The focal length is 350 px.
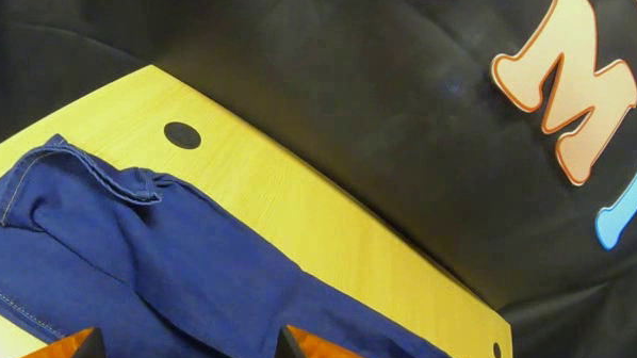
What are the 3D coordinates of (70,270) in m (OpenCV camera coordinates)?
(-0.193, 0.085, 0.210)

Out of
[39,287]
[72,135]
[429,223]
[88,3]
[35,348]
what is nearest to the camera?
[35,348]

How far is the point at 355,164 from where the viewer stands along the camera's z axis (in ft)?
1.805

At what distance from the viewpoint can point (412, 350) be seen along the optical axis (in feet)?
1.283

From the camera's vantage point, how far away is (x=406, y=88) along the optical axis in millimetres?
447

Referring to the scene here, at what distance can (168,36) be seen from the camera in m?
0.451

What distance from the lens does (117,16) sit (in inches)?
16.60

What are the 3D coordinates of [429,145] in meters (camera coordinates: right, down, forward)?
(0.171, -0.056, 0.494)

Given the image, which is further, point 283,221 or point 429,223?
point 429,223

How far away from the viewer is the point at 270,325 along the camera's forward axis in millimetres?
308

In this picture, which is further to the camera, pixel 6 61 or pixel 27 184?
pixel 6 61

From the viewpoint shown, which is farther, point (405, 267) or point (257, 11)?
point (405, 267)

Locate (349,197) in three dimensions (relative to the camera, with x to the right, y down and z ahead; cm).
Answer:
(5.6, 3.6, 59.2)

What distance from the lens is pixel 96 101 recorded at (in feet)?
1.186

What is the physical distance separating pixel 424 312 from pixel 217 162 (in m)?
0.429

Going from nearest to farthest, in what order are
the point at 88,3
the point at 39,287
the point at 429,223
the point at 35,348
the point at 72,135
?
the point at 35,348 < the point at 39,287 < the point at 72,135 < the point at 88,3 < the point at 429,223

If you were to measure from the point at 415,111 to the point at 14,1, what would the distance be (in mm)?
674

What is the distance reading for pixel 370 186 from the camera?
57.3cm

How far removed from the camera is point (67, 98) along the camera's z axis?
1.652 ft

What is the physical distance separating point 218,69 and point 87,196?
0.321 meters

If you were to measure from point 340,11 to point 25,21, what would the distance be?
518mm

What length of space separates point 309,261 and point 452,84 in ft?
1.067

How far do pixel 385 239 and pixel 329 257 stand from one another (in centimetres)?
16.6
